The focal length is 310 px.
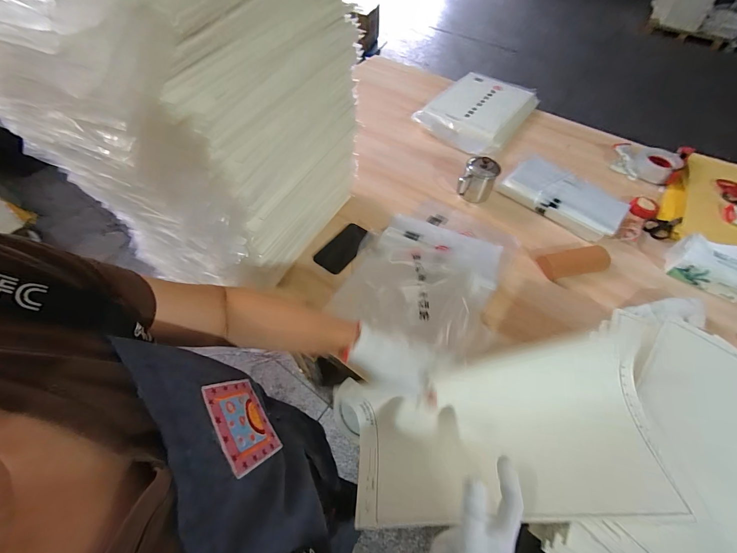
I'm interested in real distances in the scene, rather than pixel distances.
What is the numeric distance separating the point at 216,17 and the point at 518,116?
1.08 m

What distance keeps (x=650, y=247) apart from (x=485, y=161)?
46.6 centimetres

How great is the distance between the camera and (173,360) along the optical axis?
0.26 meters

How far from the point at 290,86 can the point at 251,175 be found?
0.464ft

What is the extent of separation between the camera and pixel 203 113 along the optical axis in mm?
335

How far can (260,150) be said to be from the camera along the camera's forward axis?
440mm

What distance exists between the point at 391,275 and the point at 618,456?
435 mm

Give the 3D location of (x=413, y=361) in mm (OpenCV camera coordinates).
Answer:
(52, 98, 357)

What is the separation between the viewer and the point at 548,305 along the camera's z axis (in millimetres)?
693

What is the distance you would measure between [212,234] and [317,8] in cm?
36.1

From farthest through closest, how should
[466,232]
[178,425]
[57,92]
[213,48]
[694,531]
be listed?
[466,232]
[694,531]
[213,48]
[57,92]
[178,425]

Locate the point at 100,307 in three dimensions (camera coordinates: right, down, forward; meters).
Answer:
(-0.204, 0.024, 0.236)

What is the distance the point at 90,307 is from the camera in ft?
0.75

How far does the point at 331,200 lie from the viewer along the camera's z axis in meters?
0.73

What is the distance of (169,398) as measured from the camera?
0.23 m

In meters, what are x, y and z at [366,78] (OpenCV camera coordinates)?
(-0.007, -0.830, 1.302)

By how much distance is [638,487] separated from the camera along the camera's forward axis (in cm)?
33.7

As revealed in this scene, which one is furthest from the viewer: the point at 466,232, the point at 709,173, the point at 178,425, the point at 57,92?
the point at 709,173

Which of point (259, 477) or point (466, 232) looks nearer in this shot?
point (259, 477)

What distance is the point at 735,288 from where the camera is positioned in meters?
0.66

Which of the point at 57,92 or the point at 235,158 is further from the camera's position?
the point at 235,158

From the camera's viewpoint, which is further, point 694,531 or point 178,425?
point 694,531

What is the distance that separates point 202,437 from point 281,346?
0.517 ft
